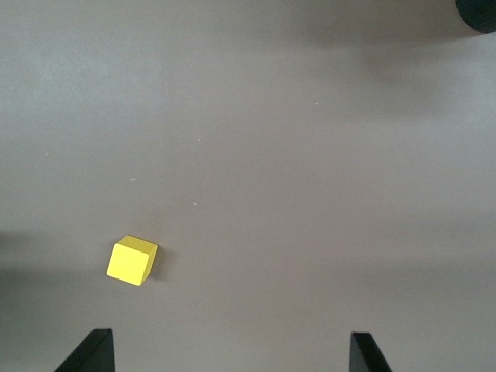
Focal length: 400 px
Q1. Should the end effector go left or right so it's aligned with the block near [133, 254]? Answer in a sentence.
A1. The block near [133, 254] is positioned to the gripper's left.

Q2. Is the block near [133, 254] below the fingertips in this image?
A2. No.

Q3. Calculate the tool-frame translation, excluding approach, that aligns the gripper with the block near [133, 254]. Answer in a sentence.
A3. The in-plane displacement from the gripper axis to the block near [133, 254] amounts to 0.163 m to the left and 0.065 m down.

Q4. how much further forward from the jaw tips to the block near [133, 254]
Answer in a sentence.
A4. The approach-axis offset between the TCP and the block near [133, 254] is 0.386 m.

